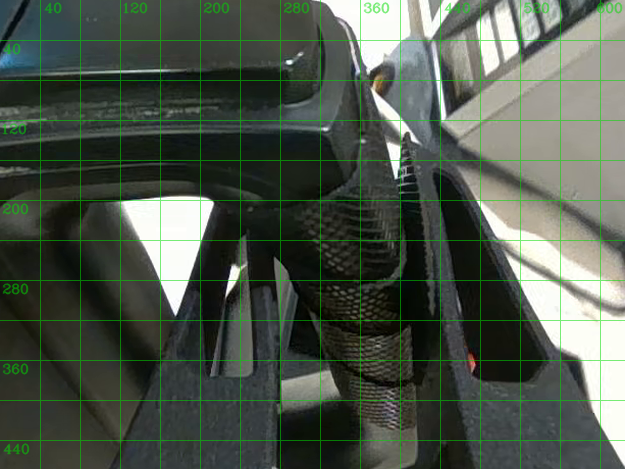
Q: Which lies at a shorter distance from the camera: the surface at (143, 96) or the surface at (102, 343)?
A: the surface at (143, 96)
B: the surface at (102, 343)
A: A
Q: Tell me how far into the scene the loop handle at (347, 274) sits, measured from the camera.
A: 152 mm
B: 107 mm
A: B
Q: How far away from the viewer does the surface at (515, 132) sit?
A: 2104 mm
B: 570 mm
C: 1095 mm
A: B
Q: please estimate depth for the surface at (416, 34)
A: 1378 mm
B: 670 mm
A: B
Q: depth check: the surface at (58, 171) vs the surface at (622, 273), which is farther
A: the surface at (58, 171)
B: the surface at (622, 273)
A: B
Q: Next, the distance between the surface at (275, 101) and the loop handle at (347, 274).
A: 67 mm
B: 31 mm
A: B
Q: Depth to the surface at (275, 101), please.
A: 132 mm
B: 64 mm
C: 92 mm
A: C
